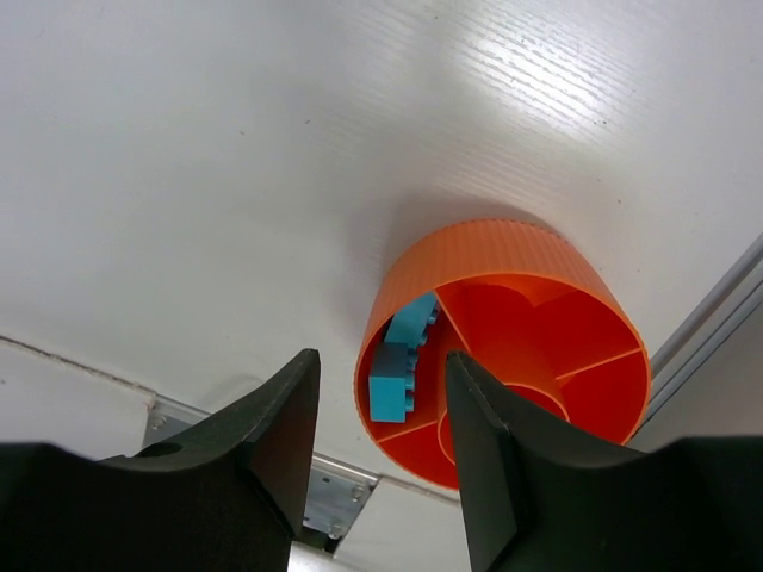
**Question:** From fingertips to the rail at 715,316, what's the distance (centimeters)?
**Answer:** About 28 cm

